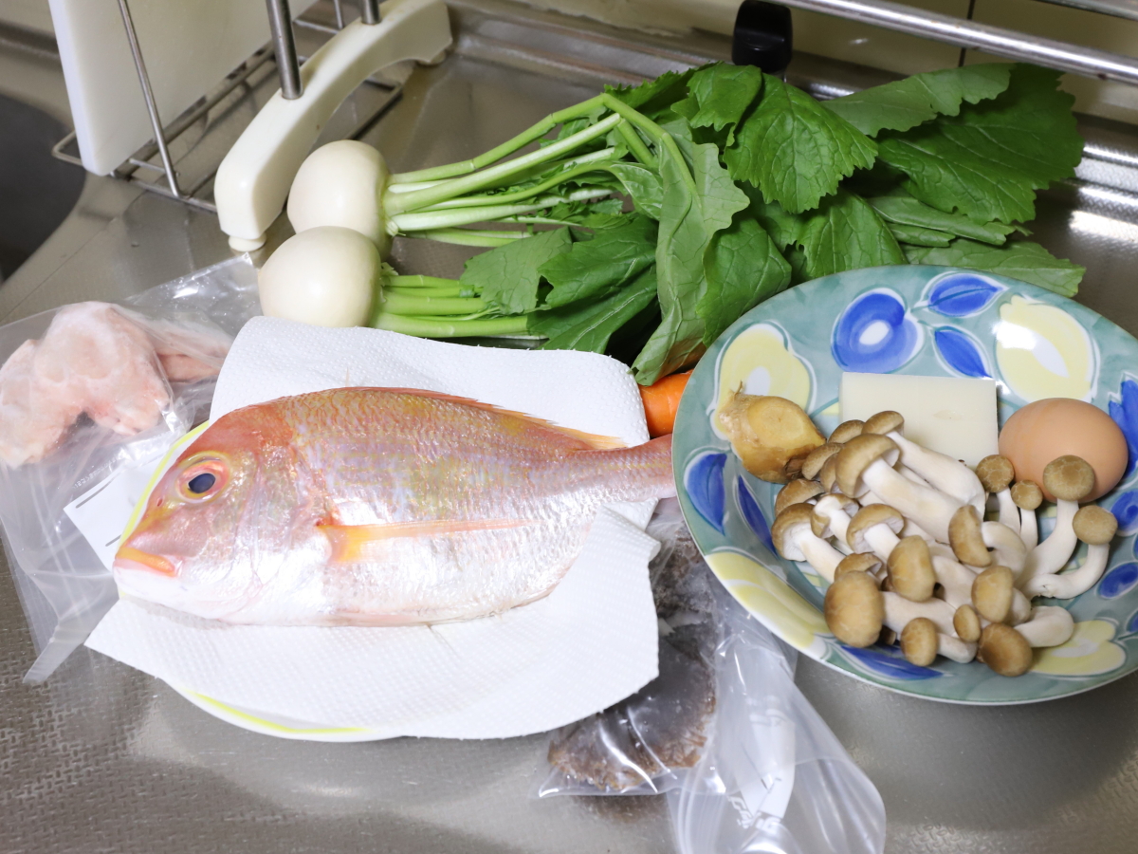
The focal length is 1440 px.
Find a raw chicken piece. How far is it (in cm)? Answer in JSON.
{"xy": [102, 366], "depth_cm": 70.6}
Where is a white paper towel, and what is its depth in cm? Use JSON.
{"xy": [423, 659], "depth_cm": 62.1}
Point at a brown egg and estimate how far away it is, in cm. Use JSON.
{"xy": [1064, 438], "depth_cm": 62.2}
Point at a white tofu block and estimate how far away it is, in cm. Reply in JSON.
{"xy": [929, 410], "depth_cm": 65.8}
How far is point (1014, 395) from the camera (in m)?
0.671
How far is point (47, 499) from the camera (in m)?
0.686
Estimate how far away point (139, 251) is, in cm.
84.9
